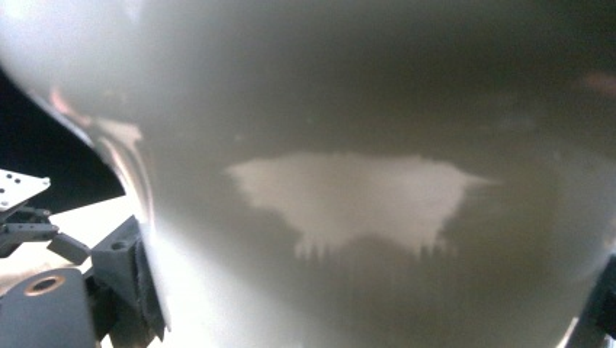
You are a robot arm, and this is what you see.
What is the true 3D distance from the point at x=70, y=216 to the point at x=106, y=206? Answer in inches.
1.8 in.
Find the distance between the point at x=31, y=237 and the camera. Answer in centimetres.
32.7 cm.
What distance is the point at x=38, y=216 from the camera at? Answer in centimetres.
34.5 cm.
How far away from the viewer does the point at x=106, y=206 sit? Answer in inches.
18.6 in.
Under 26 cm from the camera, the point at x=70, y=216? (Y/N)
N.
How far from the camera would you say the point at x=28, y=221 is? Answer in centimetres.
33.3 cm.
